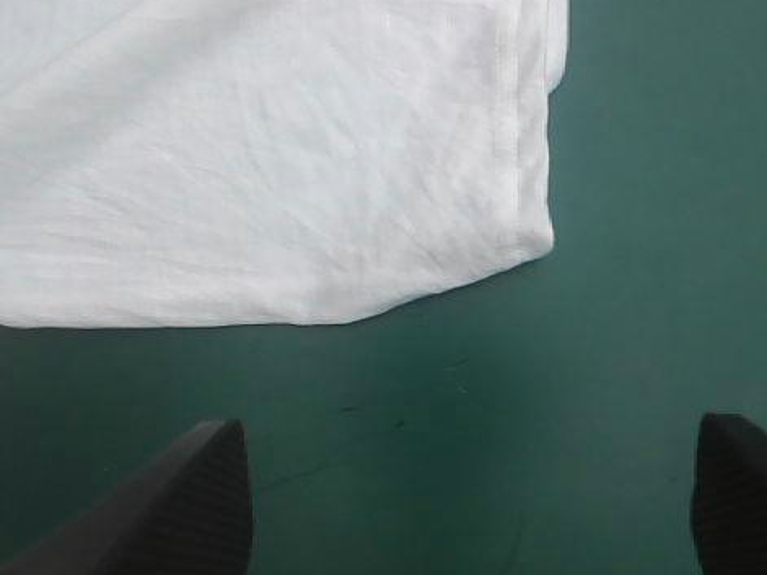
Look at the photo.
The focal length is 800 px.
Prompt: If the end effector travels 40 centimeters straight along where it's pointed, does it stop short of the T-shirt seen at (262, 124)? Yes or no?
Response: No.

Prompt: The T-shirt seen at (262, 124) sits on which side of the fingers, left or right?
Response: left

